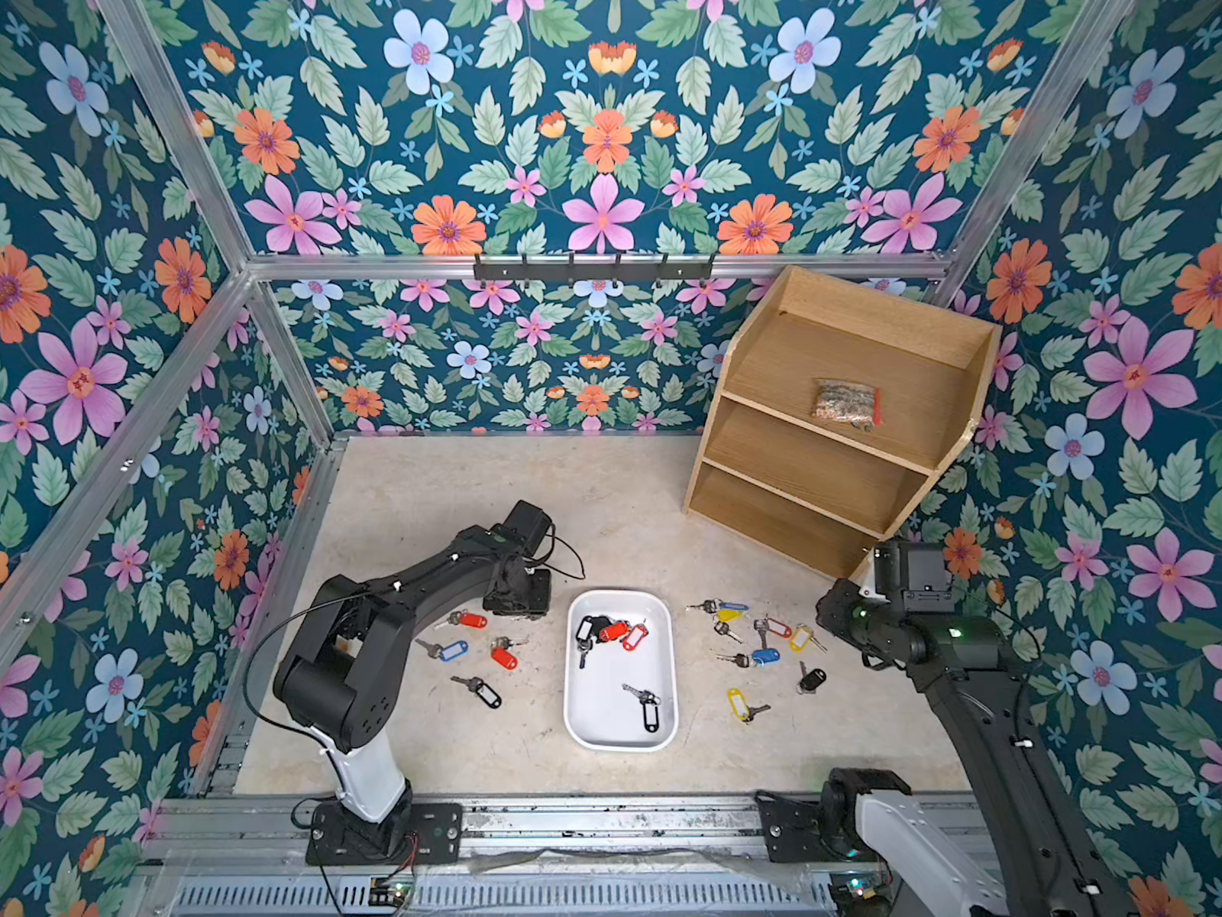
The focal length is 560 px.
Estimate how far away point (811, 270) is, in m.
0.925
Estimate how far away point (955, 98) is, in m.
0.776
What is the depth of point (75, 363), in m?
0.650
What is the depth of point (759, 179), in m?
0.850
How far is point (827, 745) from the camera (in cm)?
83.2
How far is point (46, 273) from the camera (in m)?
0.617
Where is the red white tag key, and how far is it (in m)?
(764, 625), 0.944 m
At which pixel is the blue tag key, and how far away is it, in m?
(770, 655), 0.912 m
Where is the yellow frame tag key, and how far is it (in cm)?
(745, 712), 85.2 cm
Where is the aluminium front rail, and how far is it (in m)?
(169, 836), 0.766 m
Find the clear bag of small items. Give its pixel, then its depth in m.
(861, 406), 0.787 m
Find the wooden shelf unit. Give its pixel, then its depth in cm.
(839, 400), 79.9 cm
